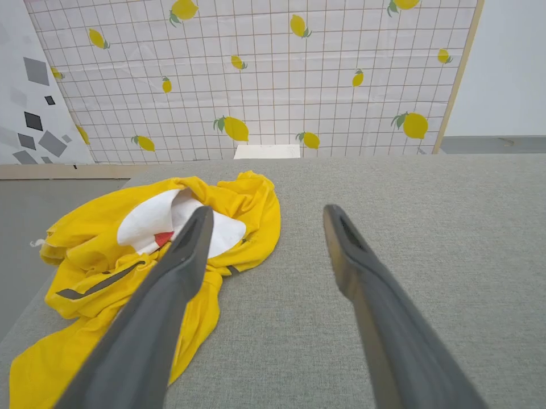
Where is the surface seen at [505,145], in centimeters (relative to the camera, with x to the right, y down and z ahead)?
(97.9, -24.8, 118.0)

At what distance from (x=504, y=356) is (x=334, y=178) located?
0.256 metres

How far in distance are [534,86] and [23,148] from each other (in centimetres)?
198.4

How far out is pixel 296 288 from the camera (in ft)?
0.829

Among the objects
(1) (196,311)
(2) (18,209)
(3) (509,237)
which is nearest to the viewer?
(1) (196,311)

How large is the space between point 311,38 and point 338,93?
0.181m

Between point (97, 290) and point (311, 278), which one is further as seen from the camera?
point (311, 278)

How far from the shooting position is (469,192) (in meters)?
0.356

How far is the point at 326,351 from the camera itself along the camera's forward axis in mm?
211

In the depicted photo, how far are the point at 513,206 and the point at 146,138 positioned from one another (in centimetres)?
101.8

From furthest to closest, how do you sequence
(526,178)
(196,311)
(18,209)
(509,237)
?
(18,209) → (526,178) → (509,237) → (196,311)

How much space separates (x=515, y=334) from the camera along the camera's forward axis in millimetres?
215

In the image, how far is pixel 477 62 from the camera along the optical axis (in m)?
0.982

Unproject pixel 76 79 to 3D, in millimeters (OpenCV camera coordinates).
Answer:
(-644, -412, 845)

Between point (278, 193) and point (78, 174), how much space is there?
3.595 feet

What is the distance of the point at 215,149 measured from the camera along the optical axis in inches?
39.46

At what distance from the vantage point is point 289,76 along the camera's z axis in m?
0.838

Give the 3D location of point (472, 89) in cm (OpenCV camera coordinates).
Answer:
(74.6, -43.2, 104.1)

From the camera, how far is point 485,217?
1.032 ft

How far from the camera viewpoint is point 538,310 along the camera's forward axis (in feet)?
0.745

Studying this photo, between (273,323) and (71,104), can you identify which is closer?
(273,323)

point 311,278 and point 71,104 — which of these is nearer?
point 311,278

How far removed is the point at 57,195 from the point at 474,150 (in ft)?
5.695
